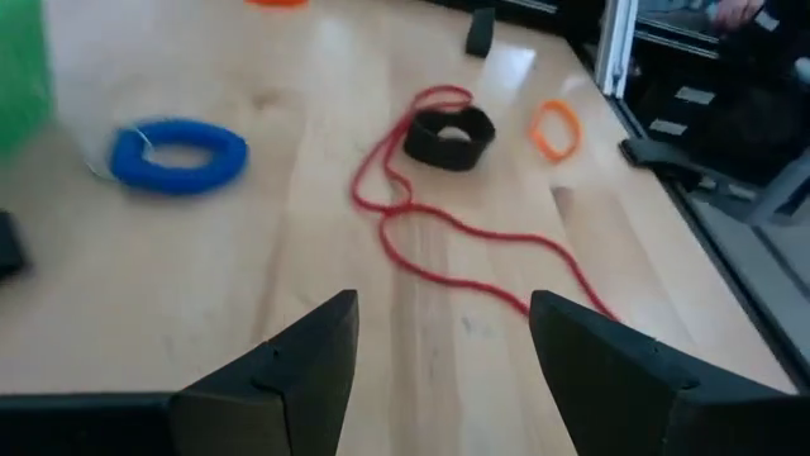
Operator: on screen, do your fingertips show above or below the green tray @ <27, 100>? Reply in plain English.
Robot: The fingertips appear below the green tray @ <27, 100> in the 2D image.
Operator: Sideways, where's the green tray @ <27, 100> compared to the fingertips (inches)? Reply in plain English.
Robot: The left/right gap between the gripper fingers and the green tray @ <27, 100> measures 6.3 in left.
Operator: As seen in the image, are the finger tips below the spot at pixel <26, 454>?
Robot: No.
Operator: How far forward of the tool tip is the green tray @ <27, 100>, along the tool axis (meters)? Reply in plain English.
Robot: Looking down the gripper's axis, the fingertips are behind the green tray @ <27, 100> by 0.069 m.
